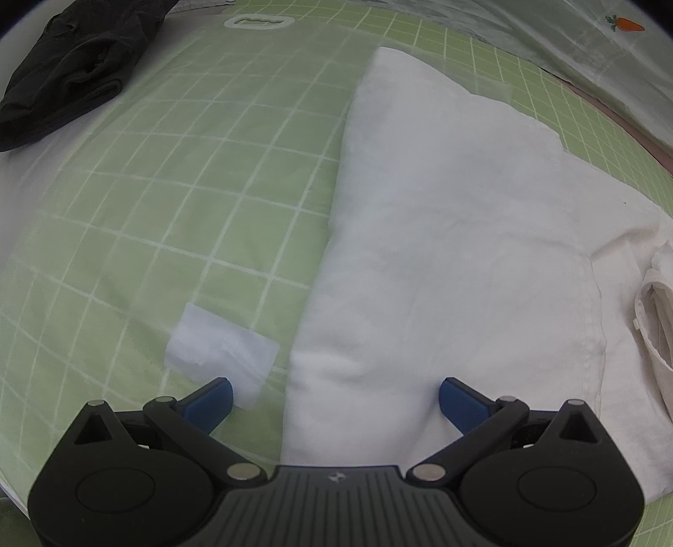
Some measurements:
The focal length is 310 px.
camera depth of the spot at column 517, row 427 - 3.0 inches
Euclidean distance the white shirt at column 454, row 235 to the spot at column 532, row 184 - 3.5 inches
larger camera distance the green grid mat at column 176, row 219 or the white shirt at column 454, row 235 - the green grid mat
